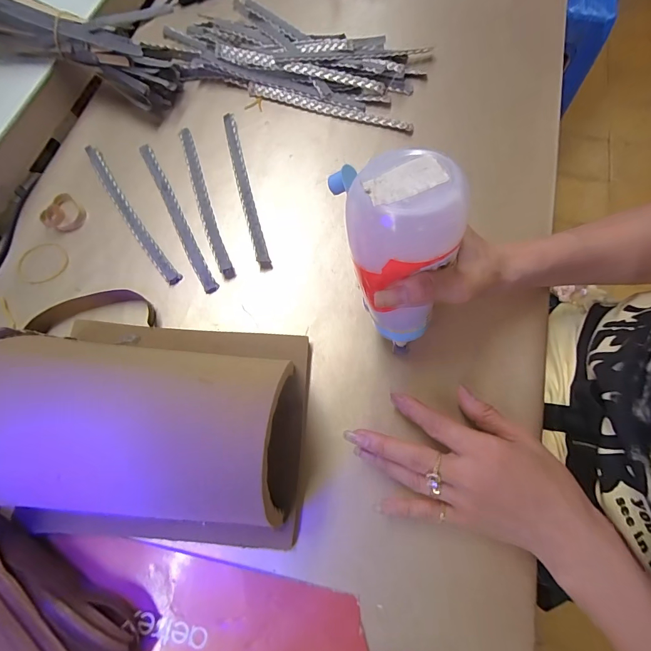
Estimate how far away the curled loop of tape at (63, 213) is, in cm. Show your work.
Opposite edges: (73, 198), (46, 227)
Actual size: about 4.0 cm
Apparent size = sqrt((73 - 46)^2 + (227 - 198)^2) = 40 px
Focal length: about 360 px
Distance = focal length * actual size / apparent size = 360 * 4.0 / 40 = 36.0 cm
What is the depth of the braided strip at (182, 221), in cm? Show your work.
Opposite edges: (142, 145), (213, 292)
Actual size: about 16.3 cm
Apparent size = sqrt((213 - 142)^2 + (292 - 145)^2) = 163 px
Distance = focal length * actual size / apparent size = 360 * 16.3 / 163 = 36.0 cm
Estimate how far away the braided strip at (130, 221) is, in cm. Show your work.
Opposite edges: (86, 148), (176, 283)
Actual size: about 16.4 cm
Apparent size = sqrt((176 - 86)^2 + (283 - 148)^2) = 162 px
Distance = focal length * actual size / apparent size = 360 * 16.4 / 162 = 36.4 cm
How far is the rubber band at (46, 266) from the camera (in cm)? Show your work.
Opposite edges: (18, 263), (68, 263)
Actual size: about 4.9 cm
Apparent size = 68 - 18 = 50 px
Distance = focal length * actual size / apparent size = 360 * 4.9 / 50 = 35.3 cm
